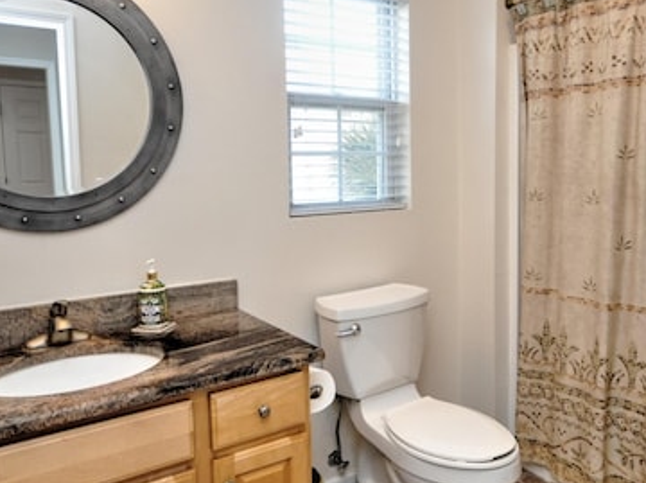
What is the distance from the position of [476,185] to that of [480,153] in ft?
0.47

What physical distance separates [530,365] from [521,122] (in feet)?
3.36

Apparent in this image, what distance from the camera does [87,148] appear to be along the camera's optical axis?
5.03ft

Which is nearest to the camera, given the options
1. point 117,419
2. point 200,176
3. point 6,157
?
point 117,419

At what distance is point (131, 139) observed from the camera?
1.59 m

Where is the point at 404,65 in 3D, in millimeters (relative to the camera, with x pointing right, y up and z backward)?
(348, 753, -2139)

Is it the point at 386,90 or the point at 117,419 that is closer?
the point at 117,419

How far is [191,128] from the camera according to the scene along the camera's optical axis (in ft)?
5.52

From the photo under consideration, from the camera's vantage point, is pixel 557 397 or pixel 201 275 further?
pixel 557 397

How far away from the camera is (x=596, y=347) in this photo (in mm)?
1963

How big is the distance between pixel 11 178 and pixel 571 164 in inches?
75.4

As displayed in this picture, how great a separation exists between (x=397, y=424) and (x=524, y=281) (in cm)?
84

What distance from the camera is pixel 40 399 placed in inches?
44.2

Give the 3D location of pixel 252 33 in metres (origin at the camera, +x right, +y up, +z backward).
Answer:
(-0.25, 0.73, -1.76)

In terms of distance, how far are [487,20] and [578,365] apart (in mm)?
1445

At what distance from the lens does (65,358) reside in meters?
1.43

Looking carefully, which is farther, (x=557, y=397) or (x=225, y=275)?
(x=557, y=397)

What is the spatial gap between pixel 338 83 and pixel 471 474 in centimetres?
143

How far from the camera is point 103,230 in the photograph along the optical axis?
158cm

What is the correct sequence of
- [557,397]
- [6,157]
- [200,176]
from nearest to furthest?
[6,157] → [200,176] → [557,397]

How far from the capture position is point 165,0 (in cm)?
159

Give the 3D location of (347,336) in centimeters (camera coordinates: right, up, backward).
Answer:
(9, -33, -185)

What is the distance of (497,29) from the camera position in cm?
207
